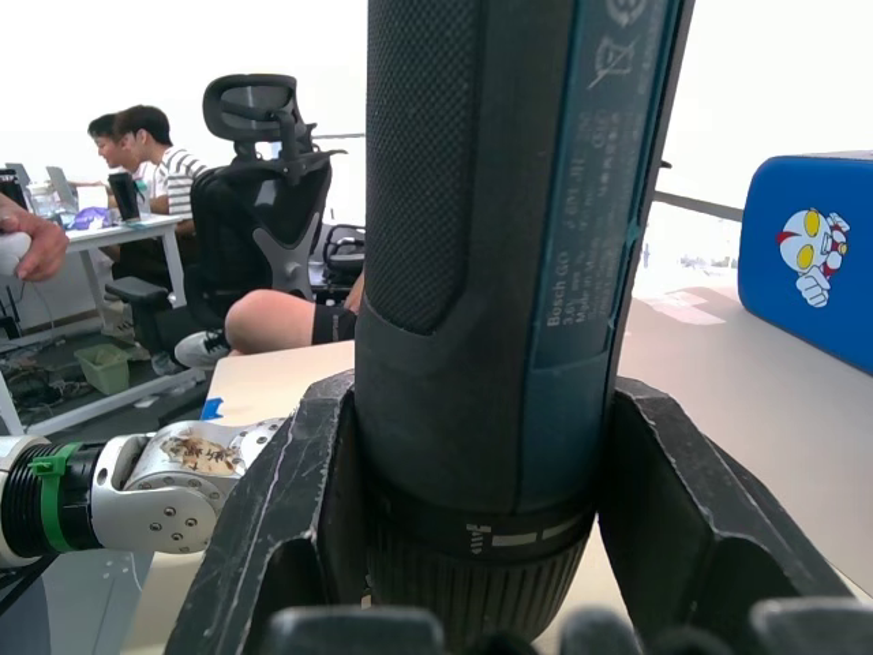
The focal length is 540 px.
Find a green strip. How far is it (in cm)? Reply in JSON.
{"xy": [49, 467], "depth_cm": 26.2}
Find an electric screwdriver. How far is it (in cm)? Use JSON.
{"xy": [516, 112], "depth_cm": 5.3}
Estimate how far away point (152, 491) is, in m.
0.253
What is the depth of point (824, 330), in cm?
55.5
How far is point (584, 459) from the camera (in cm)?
7.1
